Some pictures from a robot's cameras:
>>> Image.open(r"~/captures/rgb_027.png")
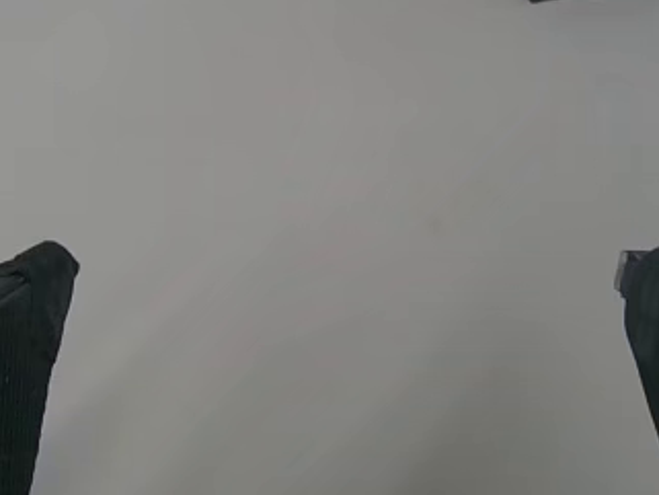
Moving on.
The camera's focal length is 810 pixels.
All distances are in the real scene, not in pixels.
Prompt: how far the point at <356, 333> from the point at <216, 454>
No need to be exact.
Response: 4 centimetres

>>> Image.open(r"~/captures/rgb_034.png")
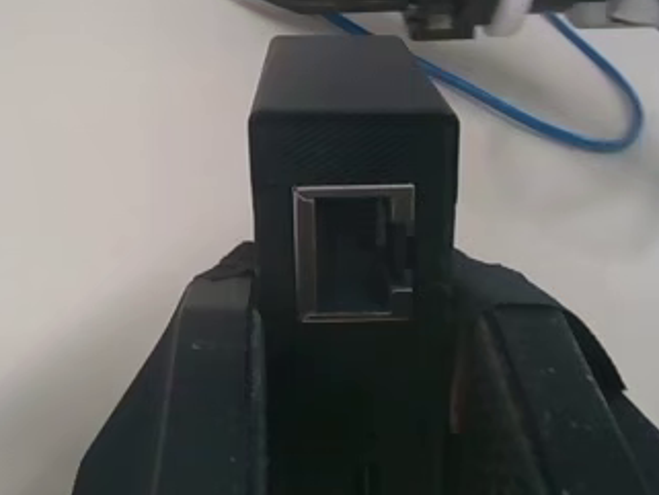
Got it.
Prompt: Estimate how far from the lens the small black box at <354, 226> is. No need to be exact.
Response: 8 centimetres

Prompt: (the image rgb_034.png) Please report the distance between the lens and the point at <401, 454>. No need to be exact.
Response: 8 centimetres

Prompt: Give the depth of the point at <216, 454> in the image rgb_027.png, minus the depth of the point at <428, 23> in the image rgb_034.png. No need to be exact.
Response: -16 centimetres

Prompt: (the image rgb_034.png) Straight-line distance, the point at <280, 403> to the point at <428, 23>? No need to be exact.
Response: 26 centimetres

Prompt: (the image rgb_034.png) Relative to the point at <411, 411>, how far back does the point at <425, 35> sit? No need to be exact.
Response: 24 centimetres

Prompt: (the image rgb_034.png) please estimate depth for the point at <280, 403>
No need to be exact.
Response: 8 centimetres

